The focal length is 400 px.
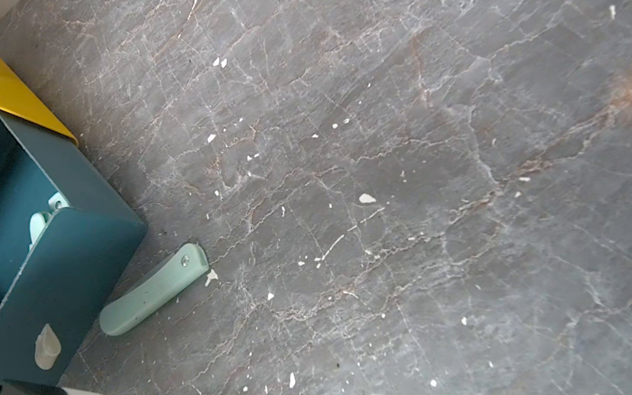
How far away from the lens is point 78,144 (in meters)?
0.341

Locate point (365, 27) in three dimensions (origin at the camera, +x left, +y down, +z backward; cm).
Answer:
(-2.9, -9.3, -24.1)

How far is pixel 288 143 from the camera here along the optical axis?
0.812 ft

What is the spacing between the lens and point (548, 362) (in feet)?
0.551

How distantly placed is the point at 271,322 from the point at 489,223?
12.8 centimetres

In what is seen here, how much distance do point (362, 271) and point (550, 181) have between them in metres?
0.096

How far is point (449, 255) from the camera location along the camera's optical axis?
19.4 cm

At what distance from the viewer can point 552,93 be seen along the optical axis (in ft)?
0.623

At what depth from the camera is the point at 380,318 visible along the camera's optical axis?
20.1 cm

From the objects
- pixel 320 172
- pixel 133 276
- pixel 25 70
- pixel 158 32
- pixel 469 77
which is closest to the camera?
pixel 469 77

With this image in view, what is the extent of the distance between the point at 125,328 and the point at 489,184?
244mm

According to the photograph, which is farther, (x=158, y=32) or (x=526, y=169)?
(x=158, y=32)

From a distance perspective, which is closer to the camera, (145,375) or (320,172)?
(320,172)

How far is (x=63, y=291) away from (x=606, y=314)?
0.992ft

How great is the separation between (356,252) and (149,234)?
15.9cm

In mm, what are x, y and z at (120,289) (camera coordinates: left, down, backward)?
(145, 64, -286)

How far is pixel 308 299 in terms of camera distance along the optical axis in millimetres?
220

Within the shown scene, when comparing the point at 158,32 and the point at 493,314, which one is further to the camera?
the point at 158,32

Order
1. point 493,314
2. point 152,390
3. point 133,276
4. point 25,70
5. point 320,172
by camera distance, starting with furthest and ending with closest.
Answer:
point 25,70
point 133,276
point 152,390
point 320,172
point 493,314

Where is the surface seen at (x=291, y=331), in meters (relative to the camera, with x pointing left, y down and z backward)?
(0.014, 0.071, -0.220)

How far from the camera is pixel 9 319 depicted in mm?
237

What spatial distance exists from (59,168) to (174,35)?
0.421ft

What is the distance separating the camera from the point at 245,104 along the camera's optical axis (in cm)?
26.9
